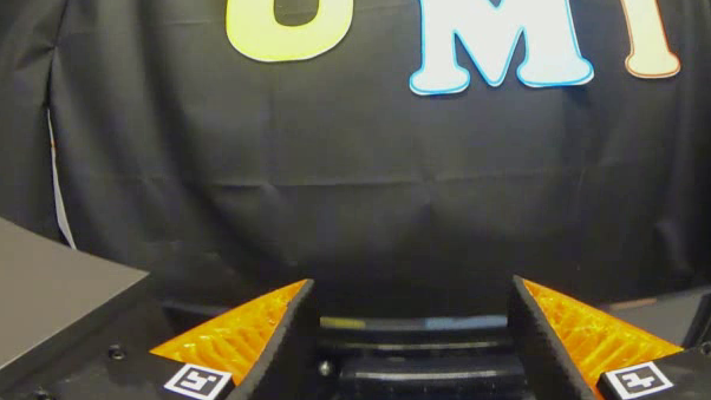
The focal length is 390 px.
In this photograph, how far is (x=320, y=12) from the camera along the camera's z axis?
0.681m

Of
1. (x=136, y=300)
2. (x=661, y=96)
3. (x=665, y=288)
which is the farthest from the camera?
(x=665, y=288)

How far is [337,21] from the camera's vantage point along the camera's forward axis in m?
0.680

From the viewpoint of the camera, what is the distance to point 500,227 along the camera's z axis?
0.700 m

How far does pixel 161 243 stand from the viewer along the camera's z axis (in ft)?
2.697

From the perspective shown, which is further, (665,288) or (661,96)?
(665,288)

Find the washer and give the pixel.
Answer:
(423,391)

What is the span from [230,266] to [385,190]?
400 millimetres

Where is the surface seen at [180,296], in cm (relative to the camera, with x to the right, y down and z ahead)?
(-43.1, 28.4, 85.2)

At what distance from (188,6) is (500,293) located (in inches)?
38.10

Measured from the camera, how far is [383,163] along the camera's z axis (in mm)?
713

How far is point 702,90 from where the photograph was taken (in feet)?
1.807

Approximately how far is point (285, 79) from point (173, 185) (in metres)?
0.363

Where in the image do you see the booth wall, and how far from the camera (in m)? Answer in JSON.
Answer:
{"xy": [411, 166], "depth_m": 0.705}

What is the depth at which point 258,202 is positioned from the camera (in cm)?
77.3

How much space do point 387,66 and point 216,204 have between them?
0.476 meters

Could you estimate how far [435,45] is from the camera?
65.0cm

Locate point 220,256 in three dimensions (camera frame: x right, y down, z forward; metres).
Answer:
(-0.302, 0.152, 0.821)

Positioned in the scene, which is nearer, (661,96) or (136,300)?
(136,300)
